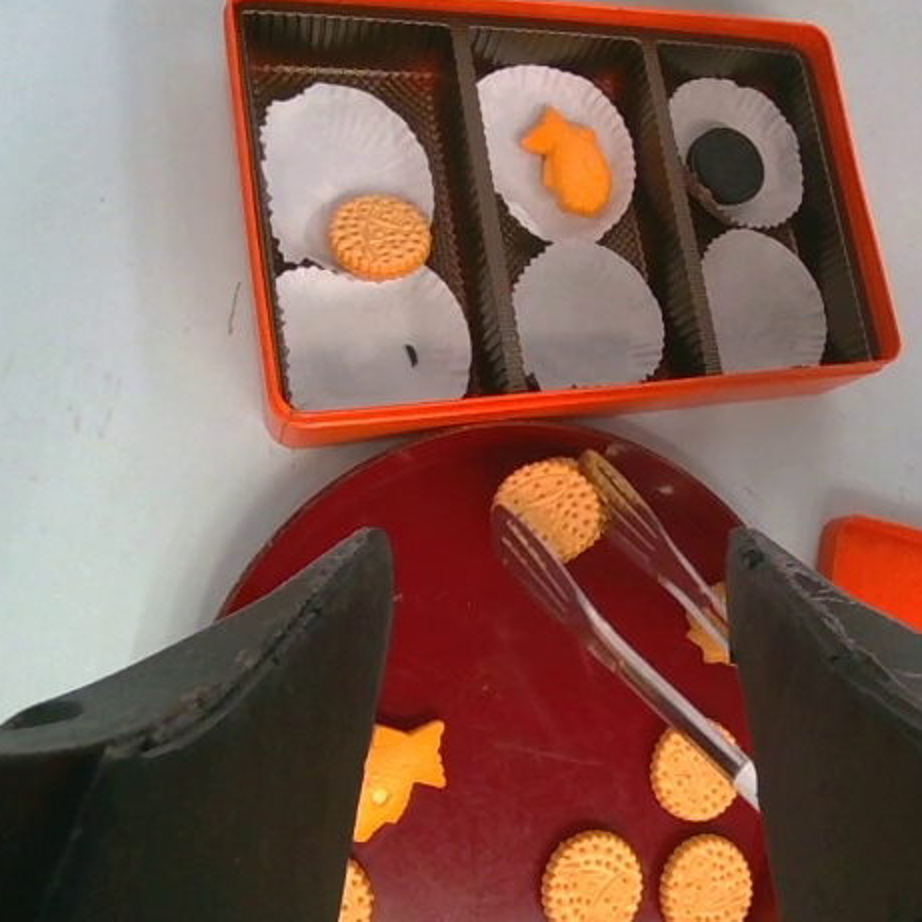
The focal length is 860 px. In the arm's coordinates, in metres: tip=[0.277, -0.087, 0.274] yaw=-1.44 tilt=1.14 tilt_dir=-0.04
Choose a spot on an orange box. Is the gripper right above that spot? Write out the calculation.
Orange box: pixel (689, 383)
Spot straight below the gripper: (362, 607)
Error right in the picture ≈ 0.138 m
Error up in the picture ≈ 0.102 m
Picture right, in the arm's axes = (cos(yaw), sin(yaw)) = (cos(-1.44), sin(-1.44)) = (0.130, -0.991)
Picture up, in the arm's axes = (-sin(yaw), cos(yaw)) = (0.991, 0.130)
Move = error right · picture right + error up · picture up = 0.138 · (0.130, -0.991) + 0.102 · (0.991, 0.130) = (0.119, -0.123) m
New position = tip + move = (0.277, -0.087) + (0.119, -0.123) = (0.396, -0.210) m
Length of the move = √(0.119² + (-0.123)²) = 0.171 m
Lined up (within 0.02 m)? 0.171 ≥ 0.02, so no
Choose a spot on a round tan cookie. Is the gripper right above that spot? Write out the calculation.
Round tan cookie: pixel (595, 881)
Spot straight below the gripper: (362, 607)
Error right in the picture ≈ 0.108 m
Error up in the picture ≈ -0.123 m
Picture right, in the arm's axes = (cos(yaw), sin(yaw)) = (cos(-1.44), sin(-1.44)) = (0.130, -0.991)
Picture up, in the arm's axes = (-sin(yaw), cos(yaw)) = (0.991, 0.130)
Move = error right · picture right + error up · picture up = 0.108 · (0.130, -0.991) + (-0.123) · (0.991, 0.130) = (-0.108, -0.123) m
New position = tip + move = (0.277, -0.087) + (-0.108, -0.123) = (0.169, -0.210) m
Length of the move = √((-0.108)² + (-0.123)²) = 0.164 m
Lined up (within 0.02 m)? 0.164 ≥ 0.02, so no
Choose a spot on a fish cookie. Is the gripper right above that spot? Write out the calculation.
Fish cookie: pixel (559, 141)
Spot straight below the gripper: (362, 607)
Error right in the picture ≈ 0.090 m
Error up in the picture ≈ 0.244 m
Picture right, in the arm's axes = (cos(yaw), sin(yaw)) = (cos(-1.44), sin(-1.44)) = (0.130, -0.991)
Picture up, in the arm's axes = (-sin(yaw), cos(yaw)) = (0.991, 0.130)
Move = error right · picture right + error up · picture up = 0.090 · (0.130, -0.991) + 0.244 · (0.991, 0.130) = (0.254, -0.057) m
New position = tip + move = (0.277, -0.087) + (0.254, -0.057) = (0.531, -0.144) m
Length of the move = √(0.254² + (-0.057)²) = 0.260 m
Lined up (within 0.02 m)? 0.260 ≥ 0.02, so no
